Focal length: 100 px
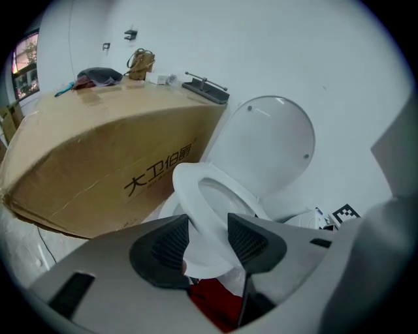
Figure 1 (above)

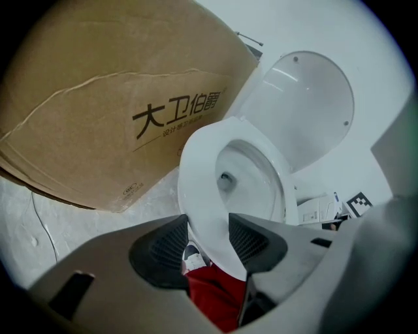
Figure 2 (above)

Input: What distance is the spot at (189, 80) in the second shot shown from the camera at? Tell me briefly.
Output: About 7.3 inches from the camera.
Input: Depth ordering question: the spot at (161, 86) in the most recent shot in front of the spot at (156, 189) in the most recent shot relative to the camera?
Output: Yep.
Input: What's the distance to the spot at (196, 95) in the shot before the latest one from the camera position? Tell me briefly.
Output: Depth: 17.6 inches.
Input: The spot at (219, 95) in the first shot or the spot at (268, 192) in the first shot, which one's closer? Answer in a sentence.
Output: The spot at (268, 192) in the first shot is the nearer one.
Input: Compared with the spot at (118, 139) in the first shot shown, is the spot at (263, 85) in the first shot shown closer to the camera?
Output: Nope.
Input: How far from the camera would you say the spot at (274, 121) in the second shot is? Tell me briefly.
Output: About 12.0 inches.
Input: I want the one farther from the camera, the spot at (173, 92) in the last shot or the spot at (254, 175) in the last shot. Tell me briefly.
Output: The spot at (254, 175) in the last shot.
